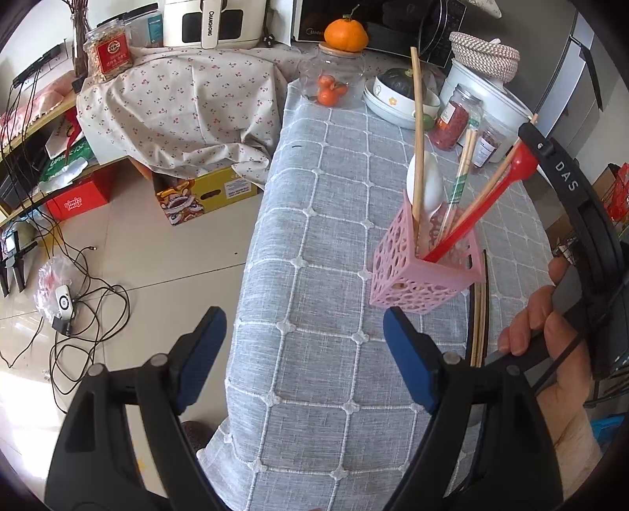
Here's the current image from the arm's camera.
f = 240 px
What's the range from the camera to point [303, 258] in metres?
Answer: 0.256 metres.
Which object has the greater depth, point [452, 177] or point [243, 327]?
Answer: Point [452, 177].
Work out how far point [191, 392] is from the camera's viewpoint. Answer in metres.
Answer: 0.066 metres.
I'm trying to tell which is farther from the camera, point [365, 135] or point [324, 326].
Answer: Point [365, 135].
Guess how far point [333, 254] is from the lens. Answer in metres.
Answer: 0.263 metres.
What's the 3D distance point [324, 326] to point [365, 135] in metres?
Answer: 0.332 metres.
